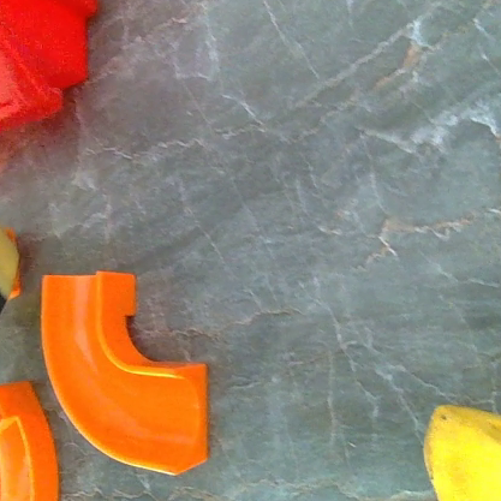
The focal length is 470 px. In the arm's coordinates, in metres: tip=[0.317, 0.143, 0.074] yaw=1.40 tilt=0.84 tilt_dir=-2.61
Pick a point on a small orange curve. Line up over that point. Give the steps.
Small orange curve: pixel (139, 409)
Going straight down, the gripper lands at: (304, 393)
Offset right in the image ≈ -0.054 m
Offset up in the image ≈ -0.007 m
Image right, in the arm's axes = (cos(yaw), sin(yaw)) = (cos(1.40), sin(1.40)) = (0.170, 0.985)
Image up, in the arm's axes = (-sin(yaw), cos(yaw)) = (-0.985, 0.170)
Move = offset right · image right + offset up · image up = -0.054 · (0.170, 0.985) + (-0.007) · (-0.985, 0.170) = (-0.002, -0.054) m
Goal = tip + move = (0.317, 0.143) + (-0.002, -0.054) = (0.315, 0.089) m
Length of the move = √((-0.002)² + (-0.054)²) = 0.054 m
Lined up to begin with (within 0.02 m)? 0.054 ≥ 0.02, so no
